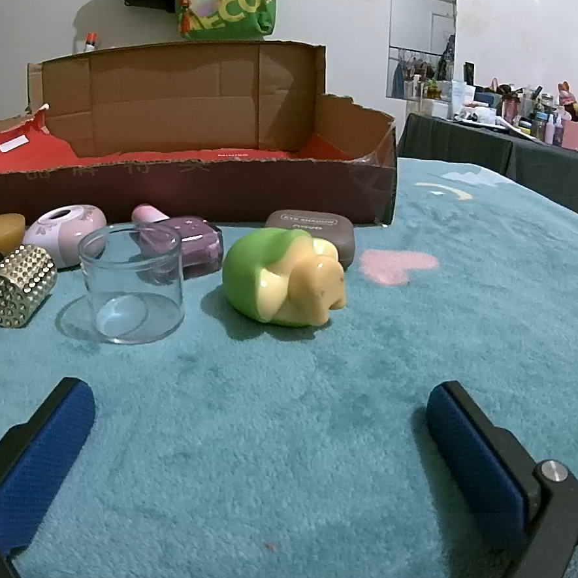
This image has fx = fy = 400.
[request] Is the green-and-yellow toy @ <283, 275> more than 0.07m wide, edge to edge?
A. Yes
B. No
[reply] B
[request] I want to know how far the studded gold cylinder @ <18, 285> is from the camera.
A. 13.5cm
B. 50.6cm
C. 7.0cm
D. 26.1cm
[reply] A
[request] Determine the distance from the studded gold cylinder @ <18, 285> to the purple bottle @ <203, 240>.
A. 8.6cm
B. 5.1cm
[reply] A
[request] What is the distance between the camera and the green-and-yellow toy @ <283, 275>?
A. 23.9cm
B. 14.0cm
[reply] B
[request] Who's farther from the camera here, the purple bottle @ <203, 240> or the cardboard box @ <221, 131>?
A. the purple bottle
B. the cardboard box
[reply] B
